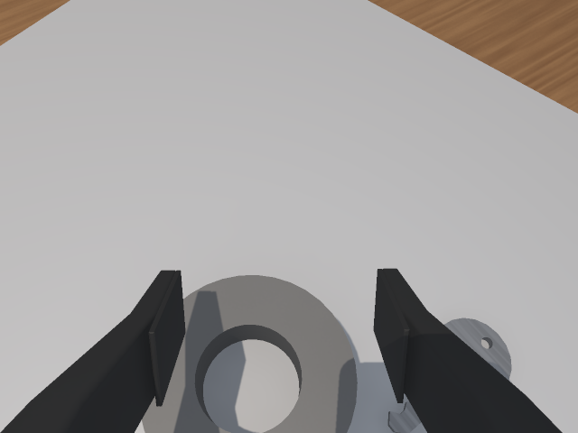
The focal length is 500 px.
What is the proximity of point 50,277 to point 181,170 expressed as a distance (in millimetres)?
64

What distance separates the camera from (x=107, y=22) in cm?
24.4

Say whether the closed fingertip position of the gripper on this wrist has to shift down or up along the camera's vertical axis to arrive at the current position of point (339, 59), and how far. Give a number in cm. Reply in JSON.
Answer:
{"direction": "up", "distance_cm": 9.8}

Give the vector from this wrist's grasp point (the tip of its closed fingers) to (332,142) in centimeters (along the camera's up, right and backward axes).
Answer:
(5.5, 2.1, -7.5)

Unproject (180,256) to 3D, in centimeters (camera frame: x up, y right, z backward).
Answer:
(-1.5, -4.1, -18.7)

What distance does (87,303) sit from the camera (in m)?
0.178

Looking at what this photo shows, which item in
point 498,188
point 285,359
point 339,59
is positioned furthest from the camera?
point 339,59

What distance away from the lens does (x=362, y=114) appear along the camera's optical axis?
0.727ft

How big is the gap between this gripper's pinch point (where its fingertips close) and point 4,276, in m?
0.110

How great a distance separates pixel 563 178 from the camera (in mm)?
208

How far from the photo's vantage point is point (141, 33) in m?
0.241

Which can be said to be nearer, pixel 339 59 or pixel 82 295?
pixel 82 295

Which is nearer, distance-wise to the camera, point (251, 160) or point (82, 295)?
point (82, 295)

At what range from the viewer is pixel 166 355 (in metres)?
0.117

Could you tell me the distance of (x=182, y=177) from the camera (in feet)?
0.669

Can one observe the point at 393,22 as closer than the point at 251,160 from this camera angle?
No

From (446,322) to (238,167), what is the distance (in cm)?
10.1

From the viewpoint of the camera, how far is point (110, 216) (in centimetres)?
19.5

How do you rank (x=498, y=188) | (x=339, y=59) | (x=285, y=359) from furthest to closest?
1. (x=339, y=59)
2. (x=498, y=188)
3. (x=285, y=359)

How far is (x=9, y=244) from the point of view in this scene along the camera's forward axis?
0.188 meters

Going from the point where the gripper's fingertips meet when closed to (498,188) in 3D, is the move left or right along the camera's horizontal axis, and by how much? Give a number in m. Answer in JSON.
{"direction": "right", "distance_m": 0.089}

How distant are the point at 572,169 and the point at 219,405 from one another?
171 mm

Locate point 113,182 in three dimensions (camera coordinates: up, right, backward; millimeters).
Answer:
(14, -71, -202)

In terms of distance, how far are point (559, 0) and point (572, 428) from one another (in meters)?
0.216

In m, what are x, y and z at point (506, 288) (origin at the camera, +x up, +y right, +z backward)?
(-0.027, 0.080, -0.185)

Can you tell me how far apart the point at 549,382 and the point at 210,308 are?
0.117 meters
